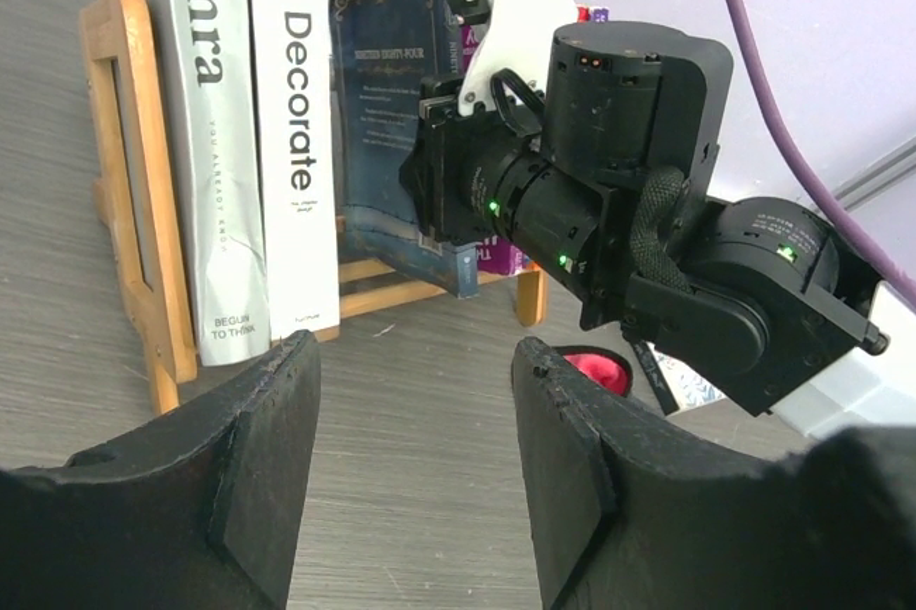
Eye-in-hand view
### Sideways, where's the small light-wood slatted book rack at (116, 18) compared to the fingertips?
(A) 140 mm to the right (B) 140 mm to the left
B

### Camera-to-small light-wood slatted book rack range?
(A) 279 mm (B) 420 mm
A

